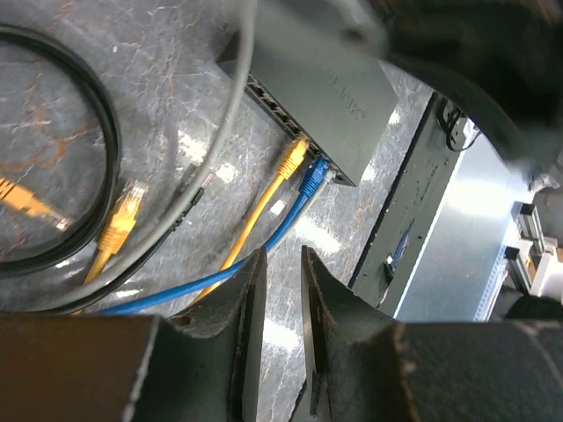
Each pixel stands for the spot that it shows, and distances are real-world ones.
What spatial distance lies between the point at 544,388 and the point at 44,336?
0.152 ft

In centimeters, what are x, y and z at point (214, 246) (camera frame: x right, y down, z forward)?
(-5.3, 2.5, 25.2)

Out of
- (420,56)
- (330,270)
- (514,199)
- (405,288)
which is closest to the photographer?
(420,56)

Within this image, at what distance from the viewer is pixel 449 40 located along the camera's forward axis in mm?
139

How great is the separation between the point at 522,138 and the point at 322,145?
0.529ft

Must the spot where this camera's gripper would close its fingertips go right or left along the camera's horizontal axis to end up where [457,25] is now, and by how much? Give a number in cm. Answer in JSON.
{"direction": "right", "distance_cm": 6.8}

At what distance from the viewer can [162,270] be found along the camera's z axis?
228mm

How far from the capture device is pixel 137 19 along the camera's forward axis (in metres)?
0.189

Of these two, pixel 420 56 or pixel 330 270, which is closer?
pixel 420 56

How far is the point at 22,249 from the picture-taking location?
17.4 cm

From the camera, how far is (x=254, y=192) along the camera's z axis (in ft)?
0.879

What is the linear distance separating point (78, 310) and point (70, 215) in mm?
54

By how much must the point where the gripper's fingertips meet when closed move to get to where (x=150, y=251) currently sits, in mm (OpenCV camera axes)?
(-85, 6, 70)

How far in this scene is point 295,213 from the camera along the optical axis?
28.1 cm

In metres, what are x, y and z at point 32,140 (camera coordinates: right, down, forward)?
(-0.125, -0.036, 0.168)

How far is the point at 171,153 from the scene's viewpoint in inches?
8.54

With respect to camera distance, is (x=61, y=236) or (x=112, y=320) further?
(x=61, y=236)

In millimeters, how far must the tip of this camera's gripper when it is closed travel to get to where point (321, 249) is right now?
191

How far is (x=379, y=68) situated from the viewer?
30.1 centimetres

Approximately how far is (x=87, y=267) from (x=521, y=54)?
22.6cm

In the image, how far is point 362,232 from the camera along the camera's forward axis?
0.379 m

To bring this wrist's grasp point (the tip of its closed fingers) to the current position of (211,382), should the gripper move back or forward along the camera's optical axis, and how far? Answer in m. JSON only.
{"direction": "back", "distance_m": 0.090}

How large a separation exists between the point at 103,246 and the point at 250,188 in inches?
4.34

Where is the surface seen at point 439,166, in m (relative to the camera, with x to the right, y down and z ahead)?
(0.206, -0.062, 0.463)

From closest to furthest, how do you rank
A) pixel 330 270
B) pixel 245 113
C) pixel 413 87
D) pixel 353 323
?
pixel 353 323 < pixel 245 113 < pixel 330 270 < pixel 413 87

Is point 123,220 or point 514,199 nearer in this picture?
point 123,220

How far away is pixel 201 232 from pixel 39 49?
5.31 inches
